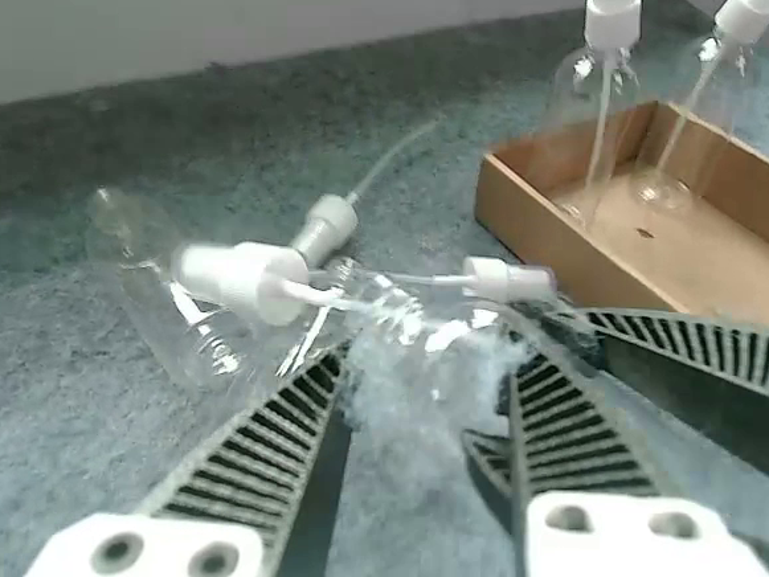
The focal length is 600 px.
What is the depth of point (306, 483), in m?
0.09
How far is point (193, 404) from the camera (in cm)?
24.3
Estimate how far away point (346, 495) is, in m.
0.22
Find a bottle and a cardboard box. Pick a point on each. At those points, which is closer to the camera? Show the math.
Bottle: at (594, 84), depth ≈ 28.5 cm
Cardboard box: at (735, 256), depth ≈ 34.5 cm
Depths: 28.5 < 34.5
Answer: bottle
